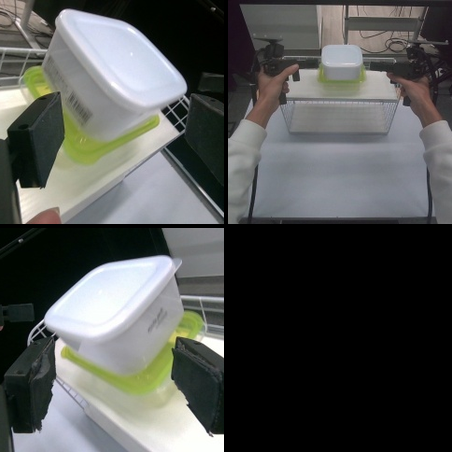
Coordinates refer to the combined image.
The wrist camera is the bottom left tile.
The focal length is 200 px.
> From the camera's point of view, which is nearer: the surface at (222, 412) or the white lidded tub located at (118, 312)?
The closer one is the surface at (222, 412).
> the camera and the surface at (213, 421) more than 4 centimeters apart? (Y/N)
Y
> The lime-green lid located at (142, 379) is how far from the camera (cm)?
The depth is 18.5 centimeters.
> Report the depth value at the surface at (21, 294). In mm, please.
That's 1097 millimeters.
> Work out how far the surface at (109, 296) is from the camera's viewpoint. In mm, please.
Depth: 196 millimeters.
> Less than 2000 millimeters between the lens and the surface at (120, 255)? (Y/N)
Y
